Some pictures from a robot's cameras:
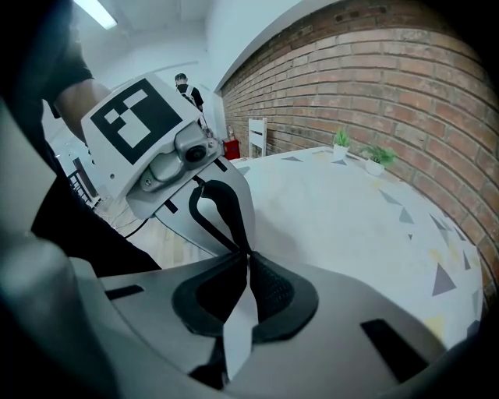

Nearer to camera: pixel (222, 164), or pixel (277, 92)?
pixel (222, 164)
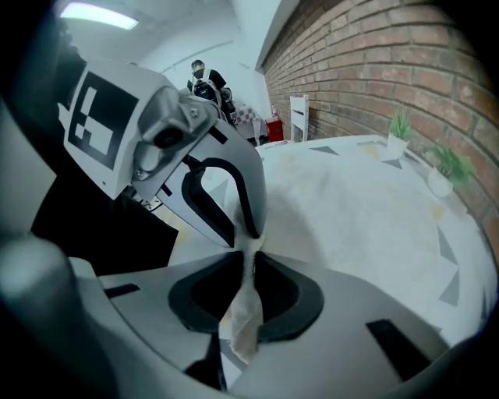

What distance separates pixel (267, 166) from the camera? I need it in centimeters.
24.5
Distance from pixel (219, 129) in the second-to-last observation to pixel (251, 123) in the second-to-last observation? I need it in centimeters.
144.9
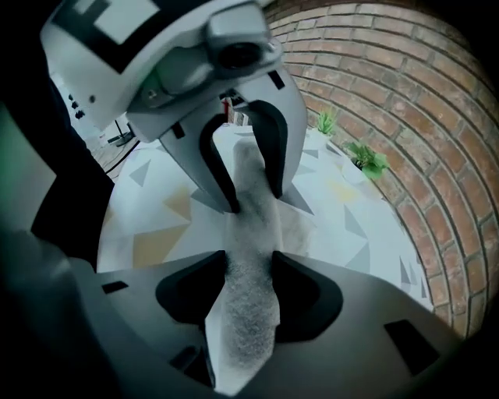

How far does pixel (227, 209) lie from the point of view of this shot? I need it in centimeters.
11.1
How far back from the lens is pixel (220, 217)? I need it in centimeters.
15.0
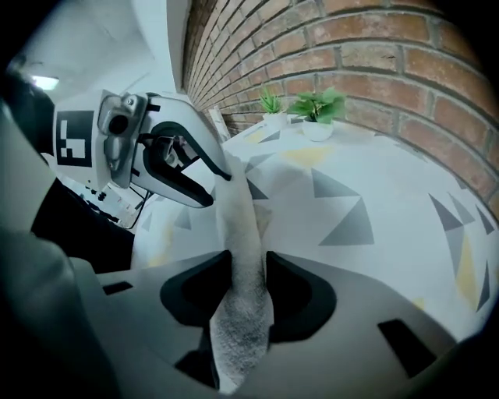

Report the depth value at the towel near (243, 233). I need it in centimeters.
11.0
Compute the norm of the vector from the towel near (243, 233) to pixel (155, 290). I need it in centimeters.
18.2
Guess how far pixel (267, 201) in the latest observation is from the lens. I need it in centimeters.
16.0
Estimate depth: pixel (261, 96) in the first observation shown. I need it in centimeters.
82.8
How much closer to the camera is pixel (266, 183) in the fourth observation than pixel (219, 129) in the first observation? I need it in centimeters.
197.1
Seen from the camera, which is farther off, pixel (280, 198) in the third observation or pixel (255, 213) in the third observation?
pixel (280, 198) in the third observation
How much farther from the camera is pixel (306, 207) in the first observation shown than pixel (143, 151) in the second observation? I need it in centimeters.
11.3
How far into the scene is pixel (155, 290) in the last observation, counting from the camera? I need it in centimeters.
12.6
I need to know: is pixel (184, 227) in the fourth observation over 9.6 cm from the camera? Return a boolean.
True
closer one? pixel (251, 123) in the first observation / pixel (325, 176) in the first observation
pixel (325, 176) in the first observation
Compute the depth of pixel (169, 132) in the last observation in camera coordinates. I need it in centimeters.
10.2
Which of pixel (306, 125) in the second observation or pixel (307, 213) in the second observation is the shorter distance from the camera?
pixel (307, 213) in the second observation
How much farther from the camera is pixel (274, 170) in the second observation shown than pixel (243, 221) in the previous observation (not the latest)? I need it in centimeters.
11.5
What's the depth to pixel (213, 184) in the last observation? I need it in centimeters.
24.0
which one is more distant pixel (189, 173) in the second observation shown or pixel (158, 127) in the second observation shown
pixel (189, 173) in the second observation shown
